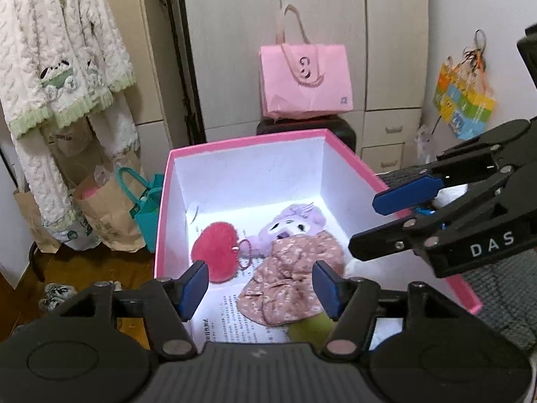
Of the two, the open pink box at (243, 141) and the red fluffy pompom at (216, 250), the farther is the open pink box.
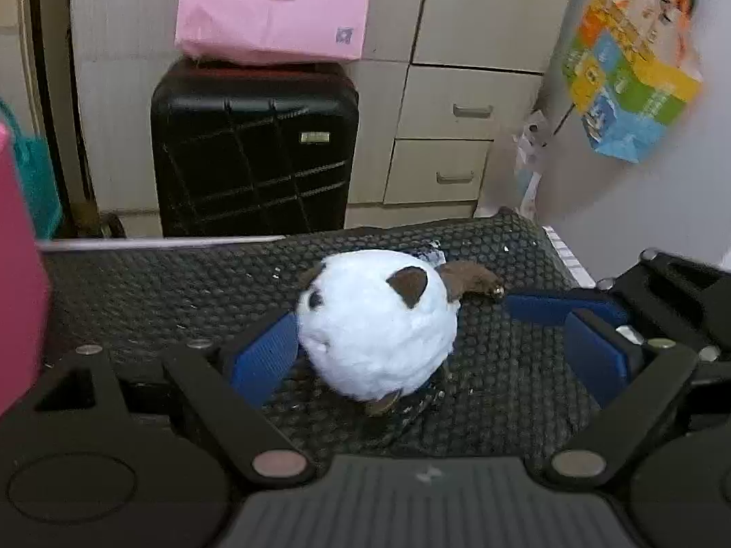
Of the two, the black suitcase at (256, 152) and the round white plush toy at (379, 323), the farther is the black suitcase.
